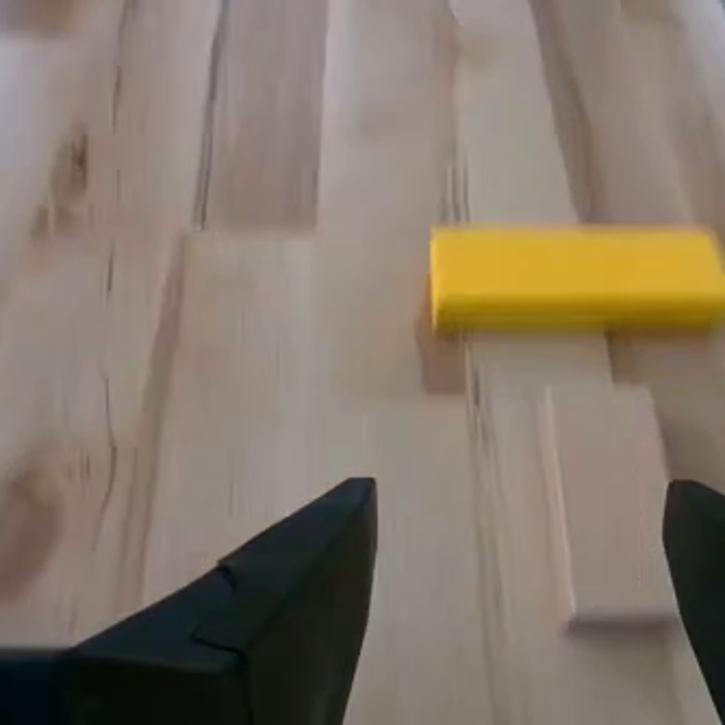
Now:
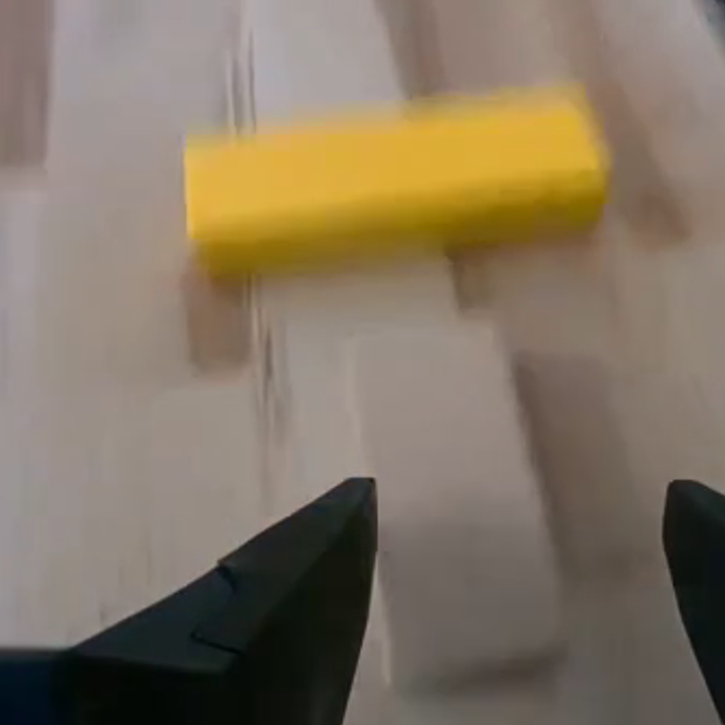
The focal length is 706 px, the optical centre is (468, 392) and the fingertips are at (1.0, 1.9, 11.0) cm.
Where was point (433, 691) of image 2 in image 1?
[583, 639]
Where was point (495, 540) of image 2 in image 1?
[641, 542]
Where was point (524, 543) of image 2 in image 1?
[661, 546]
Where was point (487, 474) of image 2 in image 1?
[638, 497]
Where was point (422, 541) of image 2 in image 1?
[590, 536]
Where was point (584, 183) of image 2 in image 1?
[710, 302]
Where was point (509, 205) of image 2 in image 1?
[656, 309]
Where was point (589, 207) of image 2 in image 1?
[713, 319]
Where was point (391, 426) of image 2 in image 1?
[573, 458]
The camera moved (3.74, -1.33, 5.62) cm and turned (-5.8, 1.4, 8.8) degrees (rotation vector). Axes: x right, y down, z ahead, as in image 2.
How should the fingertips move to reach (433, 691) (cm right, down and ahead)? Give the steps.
In image 1: (583, 639)
Lens distortion: small
Corrected for the turn = (583, 639) rotated by (5.8, -1.4, -8.8) degrees = (592, 542)
Shift in x = 592 − 433 = 159 px
Pixels from centre = 592 − 468 = 124 px
Depth = (focal length × move right − pixels from centre × move ahead) ÷ shift = (706 × 3.74 − 124 × 5.62) ÷ 159 = (2640.44 − 696.88) ÷ 159 = 1943.56 ÷ 159 = 12.2 cm
Right of the camera = (x − centre x) × depth ÷ focal length = (433 − 468) × 12.2 ÷ 706 = -0.6 cm
Down from the camera = (y − centre y) × depth ÷ focal length = (691 − 392) × 12.2 ÷ 706 = 5.2 cm
From the fingertips = (right, down, depth) − fingertips = (-0.6, 5.2, 12.2) − (1.0, 1.9, 11.0) = (-1.6, 3.3, 1.2) cm
Between the fingers? no
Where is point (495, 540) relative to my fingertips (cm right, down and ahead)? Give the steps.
In image 1: (641, 542)
Lens distortion: small
Corrected for the turn = (641, 542) rotated by (5.8, -1.4, -8.8) degrees = (636, 442)
Shift in x = 636 − 495 = 141 px
Pixels from centre = 636 − 468 = 168 px
Depth = (focal length × move right − pixels from centre × move ahead) ÷ shift = (706 × 3.74 − 168 × 5.62) ÷ 141 = (2640.44 − 944.16) ÷ 141 = 1696.28 ÷ 141 = 12.0 cm
Right of the camera = (x − centre x) × depth ÷ focal length = (495 − 468) × 12.0 ÷ 706 = 0.5 cm
Down from the camera = (y − centre y) × depth ÷ focal length = (540 − 392) × 12.0 ÷ 706 = 2.5 cm
From the fingertips = (right, down, depth) − fingertips = (0.5, 2.5, 12.0) − (1.0, 1.9, 11.0) = (-0.5, 0.6, 1.0) cm
Between the fingers? maybe
